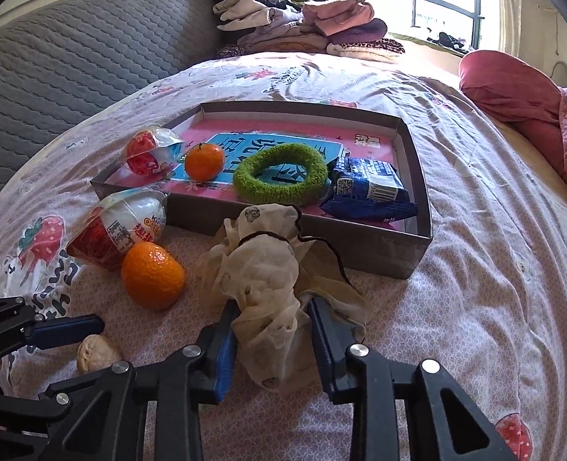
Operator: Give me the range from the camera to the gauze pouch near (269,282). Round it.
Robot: 0.10 m.
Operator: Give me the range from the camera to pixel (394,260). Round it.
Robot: 0.13 m.
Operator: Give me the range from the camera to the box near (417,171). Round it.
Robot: 0.18 m.
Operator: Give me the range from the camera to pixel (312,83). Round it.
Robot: 0.46 m.
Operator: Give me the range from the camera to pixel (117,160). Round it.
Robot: 0.21 m.
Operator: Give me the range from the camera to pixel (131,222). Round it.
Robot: 0.13 m.
